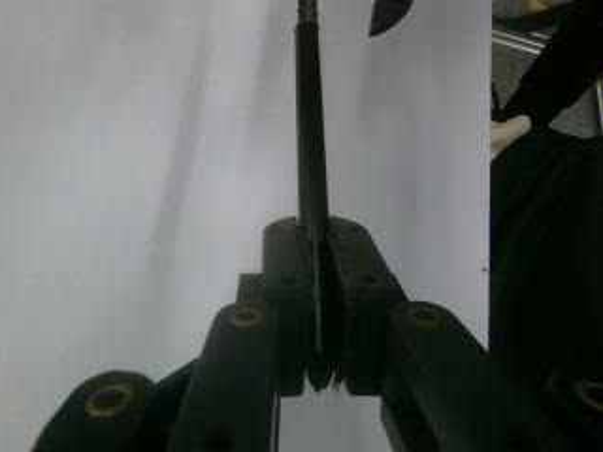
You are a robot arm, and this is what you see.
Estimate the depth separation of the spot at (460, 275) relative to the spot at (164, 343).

38mm.

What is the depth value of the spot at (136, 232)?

148mm.

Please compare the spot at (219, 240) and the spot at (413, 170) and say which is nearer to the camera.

The spot at (219, 240).

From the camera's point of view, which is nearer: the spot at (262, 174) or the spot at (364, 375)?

The spot at (364, 375).

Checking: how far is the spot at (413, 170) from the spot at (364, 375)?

129mm.

